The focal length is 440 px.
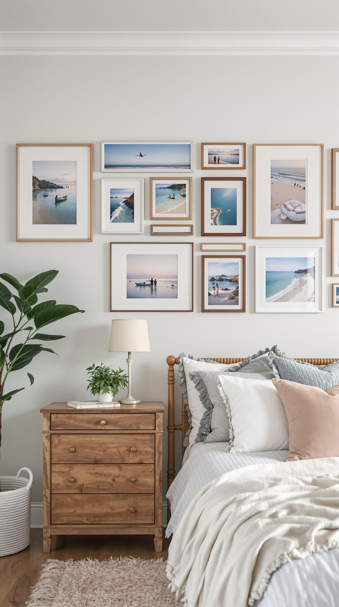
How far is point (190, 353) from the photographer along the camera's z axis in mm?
2945

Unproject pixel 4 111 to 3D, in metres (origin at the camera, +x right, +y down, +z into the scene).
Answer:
(-1.12, -1.30, 2.96)

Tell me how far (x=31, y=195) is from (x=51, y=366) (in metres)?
1.15

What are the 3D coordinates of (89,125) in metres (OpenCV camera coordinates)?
(-0.54, -1.21, 2.97)

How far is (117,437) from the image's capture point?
2473 millimetres

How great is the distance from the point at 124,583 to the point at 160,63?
3.10 m

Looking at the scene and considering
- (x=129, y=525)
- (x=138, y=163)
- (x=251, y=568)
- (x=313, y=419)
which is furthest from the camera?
(x=138, y=163)

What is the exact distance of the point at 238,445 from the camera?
2.18 m

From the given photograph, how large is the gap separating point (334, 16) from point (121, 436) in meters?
2.89

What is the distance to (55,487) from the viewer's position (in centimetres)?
245

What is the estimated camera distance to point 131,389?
115 inches

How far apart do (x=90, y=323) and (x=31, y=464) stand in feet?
3.31

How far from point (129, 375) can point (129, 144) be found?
5.04 feet

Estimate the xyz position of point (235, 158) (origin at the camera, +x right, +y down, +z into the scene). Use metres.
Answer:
(0.45, -0.98, 2.97)

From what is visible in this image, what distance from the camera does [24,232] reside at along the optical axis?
2936mm

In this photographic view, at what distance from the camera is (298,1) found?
8.59 feet

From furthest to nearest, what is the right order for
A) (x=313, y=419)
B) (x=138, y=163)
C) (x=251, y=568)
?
1. (x=138, y=163)
2. (x=313, y=419)
3. (x=251, y=568)

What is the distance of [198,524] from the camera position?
161cm

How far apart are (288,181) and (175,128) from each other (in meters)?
0.85

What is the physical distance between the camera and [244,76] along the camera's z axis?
9.80 ft

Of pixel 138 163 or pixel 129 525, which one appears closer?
pixel 129 525

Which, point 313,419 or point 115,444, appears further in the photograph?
point 115,444

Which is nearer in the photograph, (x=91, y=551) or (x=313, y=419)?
(x=313, y=419)
